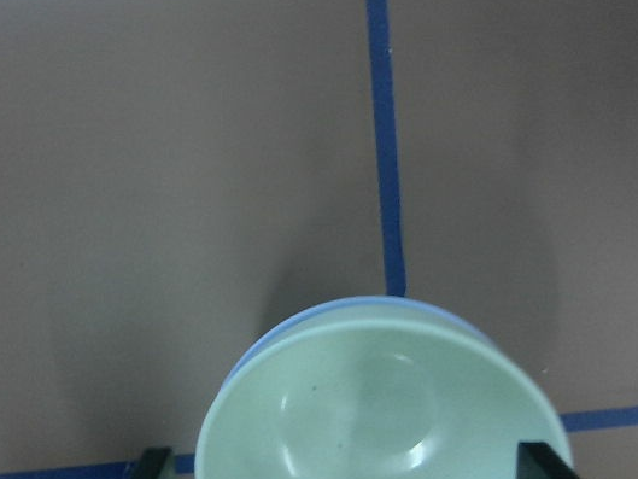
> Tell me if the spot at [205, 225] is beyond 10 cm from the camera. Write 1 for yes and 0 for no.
1
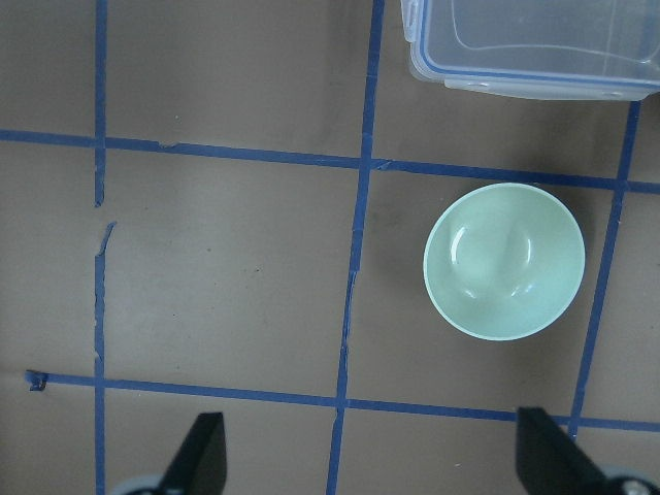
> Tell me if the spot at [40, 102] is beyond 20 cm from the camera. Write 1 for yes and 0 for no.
1
